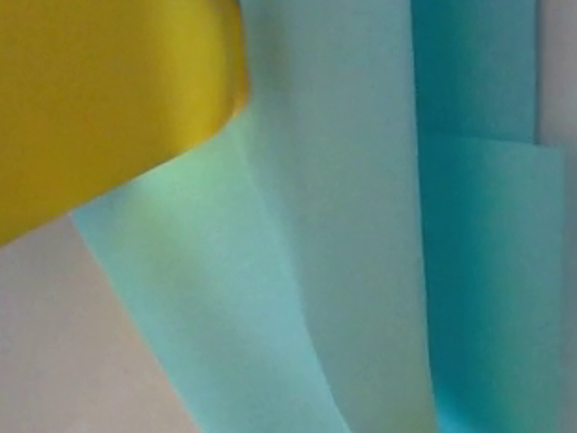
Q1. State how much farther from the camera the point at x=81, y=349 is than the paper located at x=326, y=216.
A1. 2.0 inches

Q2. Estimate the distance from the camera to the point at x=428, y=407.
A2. 3.5 inches

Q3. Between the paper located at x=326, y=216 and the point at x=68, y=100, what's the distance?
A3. 1.4 inches

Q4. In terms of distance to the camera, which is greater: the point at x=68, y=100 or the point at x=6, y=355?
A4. the point at x=6, y=355

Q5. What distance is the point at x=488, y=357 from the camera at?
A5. 3.2 inches

